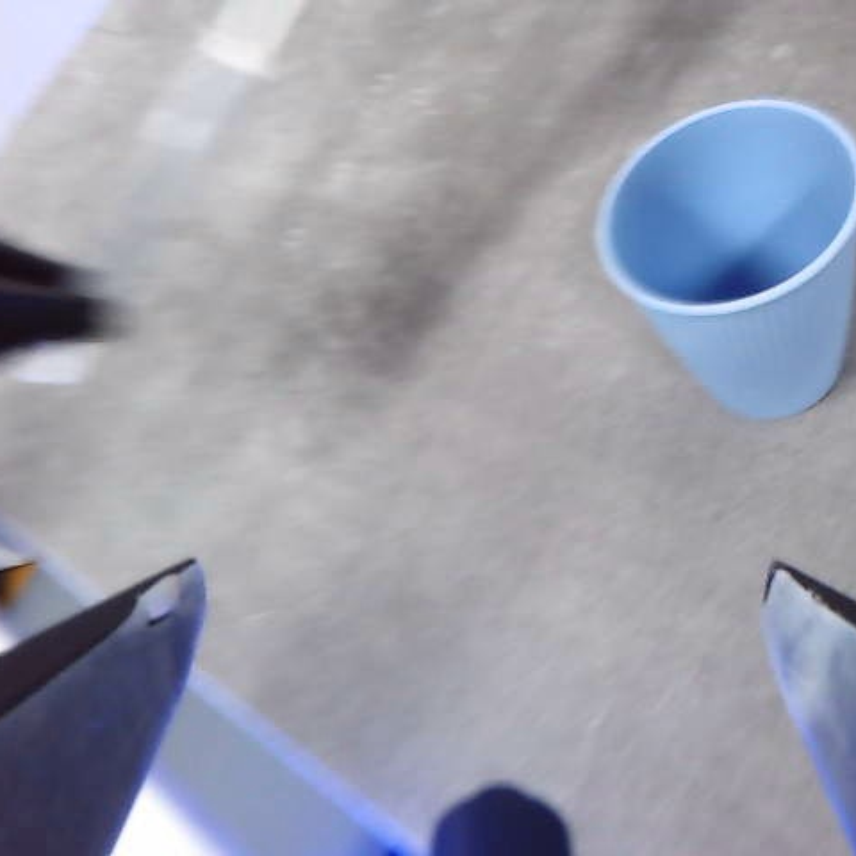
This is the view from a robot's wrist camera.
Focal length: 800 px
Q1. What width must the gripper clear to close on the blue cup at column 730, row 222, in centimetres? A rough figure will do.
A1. It's about 8 cm across.

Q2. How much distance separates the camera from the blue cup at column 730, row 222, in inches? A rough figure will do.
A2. It's roughly 12 in from the lens.

